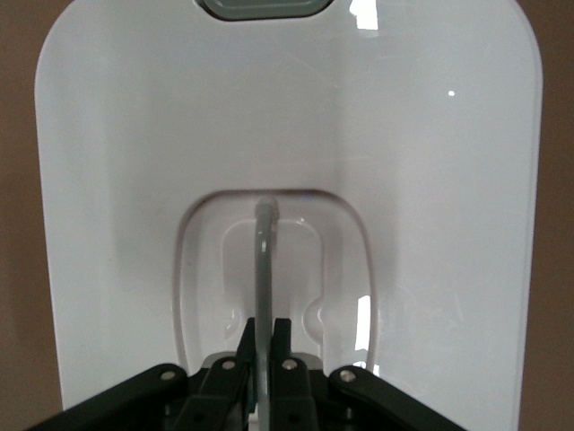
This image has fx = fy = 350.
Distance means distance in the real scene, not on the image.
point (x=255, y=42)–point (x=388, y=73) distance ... 5.7 cm
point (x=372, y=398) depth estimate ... 9.9 cm
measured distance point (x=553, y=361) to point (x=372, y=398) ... 13.0 cm
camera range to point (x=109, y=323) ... 17.7 cm
